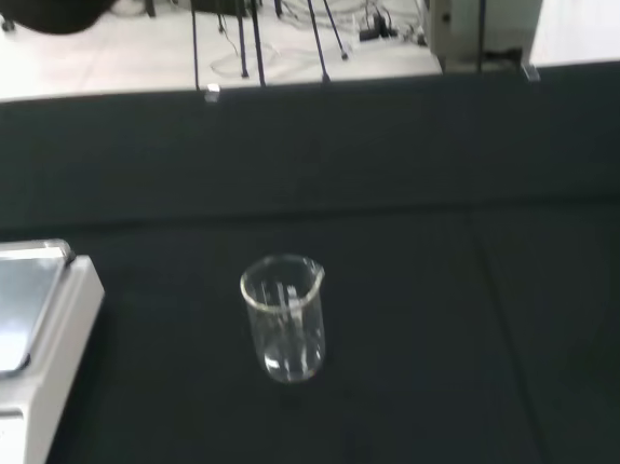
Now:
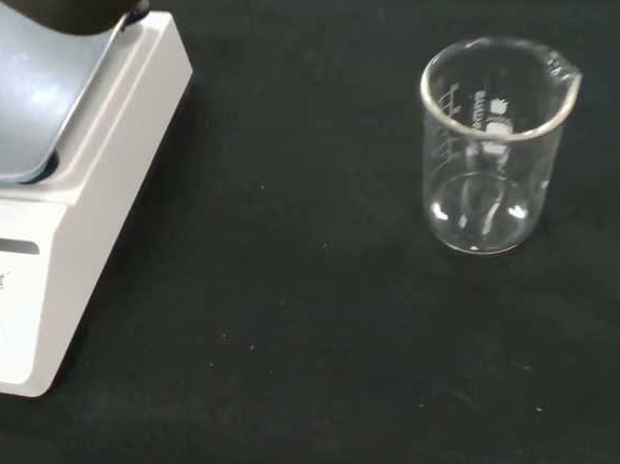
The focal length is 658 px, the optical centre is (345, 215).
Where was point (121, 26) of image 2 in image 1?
[61, 270]
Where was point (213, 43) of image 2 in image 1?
[117, 270]
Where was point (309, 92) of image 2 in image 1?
[184, 294]
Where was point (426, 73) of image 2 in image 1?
[242, 281]
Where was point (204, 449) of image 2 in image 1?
out of view
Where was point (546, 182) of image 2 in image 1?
[319, 330]
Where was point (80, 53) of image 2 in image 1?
[36, 292]
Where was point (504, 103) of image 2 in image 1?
[293, 287]
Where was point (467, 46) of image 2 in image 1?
[265, 262]
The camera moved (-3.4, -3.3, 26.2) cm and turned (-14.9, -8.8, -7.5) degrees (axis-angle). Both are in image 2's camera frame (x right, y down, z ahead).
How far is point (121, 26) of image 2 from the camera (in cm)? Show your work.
Same point in image 1: (61, 270)
Lens distortion: small
With the camera's turn undone = (61, 270) rotated by (14.9, 8.8, 7.5) degrees = (177, 69)
Disparity in x = 177 - 121 = 56 px
Pixels from centre = 177 - 345 = -168 px
Depth = (focal length × move right - pixels from centre × move ahead) / disparity = (658 × (-3.4) - (-168) × 26.2) / 56 = (-2237.2 - (-4401.6)) / 56 = 2164.4 / 56 = 38.6 cm
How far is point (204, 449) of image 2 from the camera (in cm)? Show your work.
Same point in image 1: out of view, so can't triangulate
Estimated depth ≈ 30.2 cm
